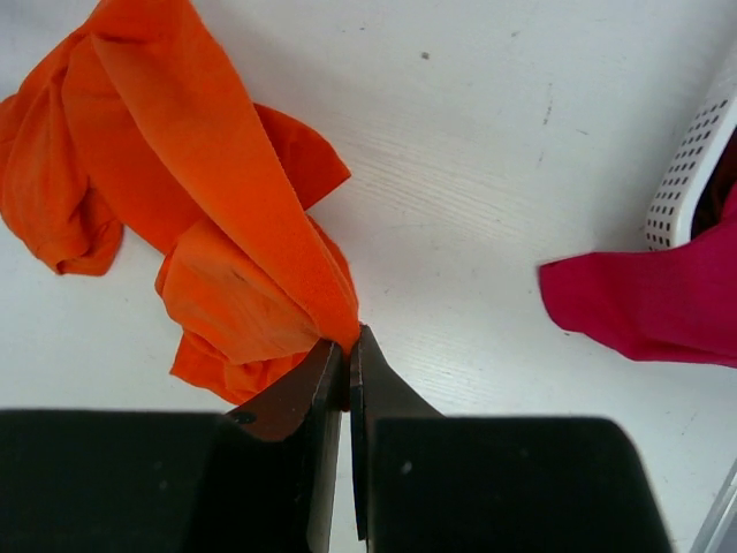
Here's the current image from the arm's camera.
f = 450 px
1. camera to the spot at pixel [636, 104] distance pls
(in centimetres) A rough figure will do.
That's 37 cm.
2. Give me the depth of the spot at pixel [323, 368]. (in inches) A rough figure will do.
It's roughly 4 in from the lens.
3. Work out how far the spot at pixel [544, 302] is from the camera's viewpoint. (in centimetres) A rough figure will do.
I'd say 40 cm.
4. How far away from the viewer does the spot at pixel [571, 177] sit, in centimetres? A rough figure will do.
Its depth is about 38 cm.
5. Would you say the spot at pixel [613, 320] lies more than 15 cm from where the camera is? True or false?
true
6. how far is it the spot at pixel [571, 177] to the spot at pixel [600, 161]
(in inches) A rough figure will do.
Somewhere around 1 in.
